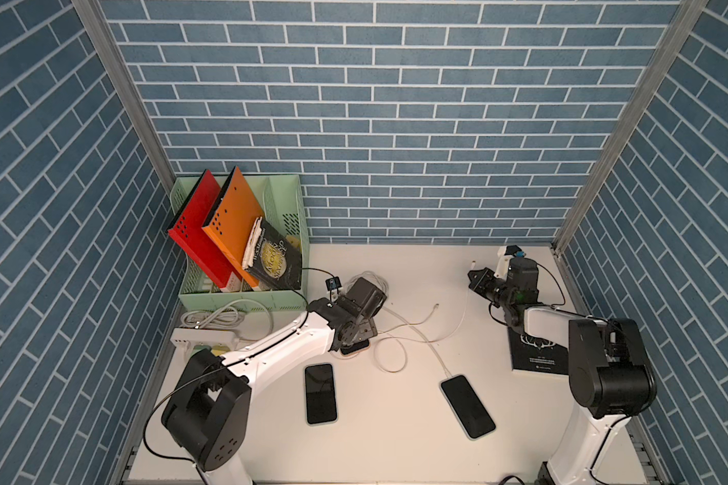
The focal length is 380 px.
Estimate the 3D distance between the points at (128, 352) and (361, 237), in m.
0.721
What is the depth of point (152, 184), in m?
1.001
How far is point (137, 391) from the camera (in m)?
0.939
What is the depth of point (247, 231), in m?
0.965
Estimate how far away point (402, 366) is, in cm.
96.2
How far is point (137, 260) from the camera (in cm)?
92.8
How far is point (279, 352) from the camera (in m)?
0.526
